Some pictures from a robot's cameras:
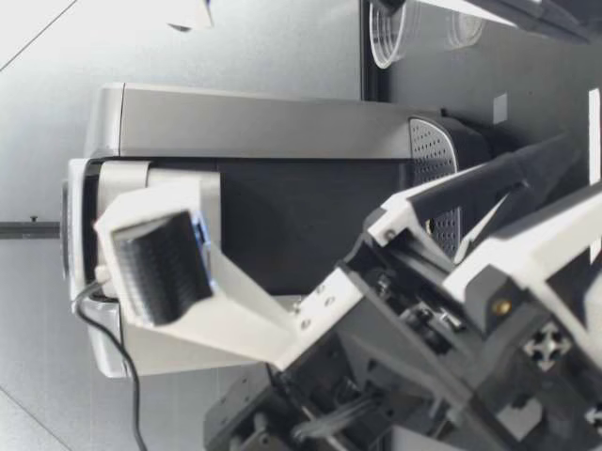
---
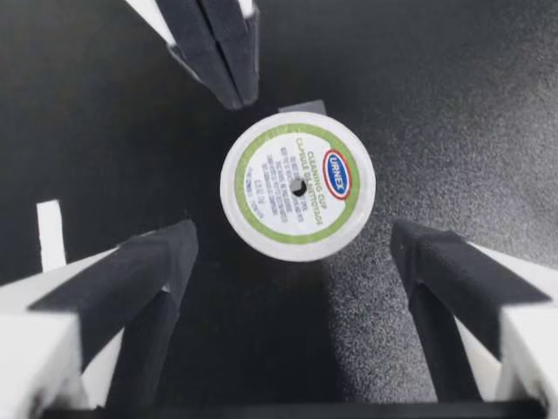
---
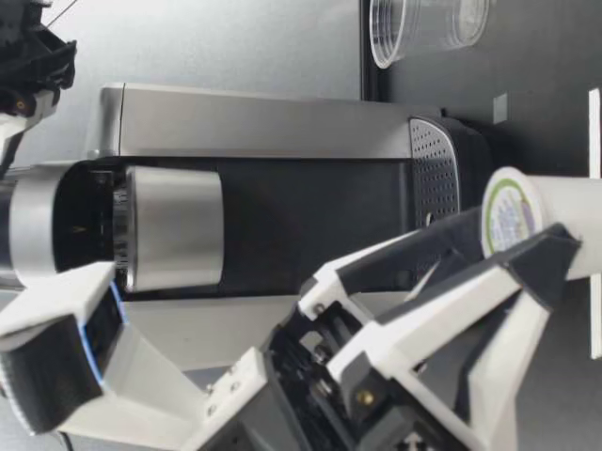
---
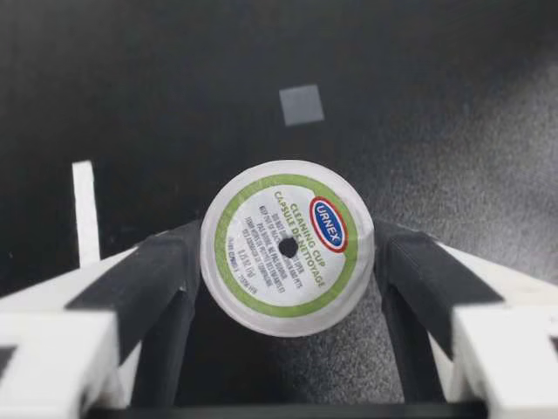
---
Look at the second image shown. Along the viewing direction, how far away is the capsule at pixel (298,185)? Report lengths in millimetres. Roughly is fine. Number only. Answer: 180
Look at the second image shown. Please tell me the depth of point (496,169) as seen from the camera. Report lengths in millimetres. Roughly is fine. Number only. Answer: 219
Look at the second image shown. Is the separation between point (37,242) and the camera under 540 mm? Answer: Yep
